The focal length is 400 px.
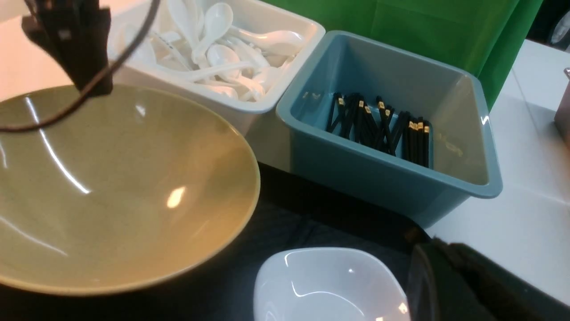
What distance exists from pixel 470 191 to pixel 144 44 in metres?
0.404

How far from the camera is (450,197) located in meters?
0.392

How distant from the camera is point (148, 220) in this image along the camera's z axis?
14.79 inches

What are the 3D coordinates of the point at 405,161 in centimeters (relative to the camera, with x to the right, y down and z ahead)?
(10.5, -0.6, 37.8)

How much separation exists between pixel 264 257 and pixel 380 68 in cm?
35.1

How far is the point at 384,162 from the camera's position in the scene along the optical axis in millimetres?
373

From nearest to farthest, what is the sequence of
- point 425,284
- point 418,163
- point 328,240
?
point 425,284, point 328,240, point 418,163

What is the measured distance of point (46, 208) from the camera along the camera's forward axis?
0.333 metres

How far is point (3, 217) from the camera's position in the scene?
0.293 meters

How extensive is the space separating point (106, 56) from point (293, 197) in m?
0.231

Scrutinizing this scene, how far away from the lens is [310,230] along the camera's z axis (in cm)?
40.6

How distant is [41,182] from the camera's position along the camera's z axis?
33.4 centimetres

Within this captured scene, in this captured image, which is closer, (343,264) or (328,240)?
(343,264)

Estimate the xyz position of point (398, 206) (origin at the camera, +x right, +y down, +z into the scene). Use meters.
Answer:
(0.112, 0.041, 0.432)

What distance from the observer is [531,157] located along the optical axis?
62.1 centimetres

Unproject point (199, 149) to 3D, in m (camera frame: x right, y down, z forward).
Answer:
(-0.088, -0.017, 0.381)

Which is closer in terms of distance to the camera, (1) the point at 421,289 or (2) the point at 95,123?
(1) the point at 421,289

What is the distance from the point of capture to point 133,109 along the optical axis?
379mm

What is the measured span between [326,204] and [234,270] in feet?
0.433

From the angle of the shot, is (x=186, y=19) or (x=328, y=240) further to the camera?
(x=186, y=19)

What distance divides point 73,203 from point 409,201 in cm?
31.9

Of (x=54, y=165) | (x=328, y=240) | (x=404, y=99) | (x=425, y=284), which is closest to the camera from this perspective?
(x=425, y=284)

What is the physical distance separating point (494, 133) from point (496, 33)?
0.665 feet
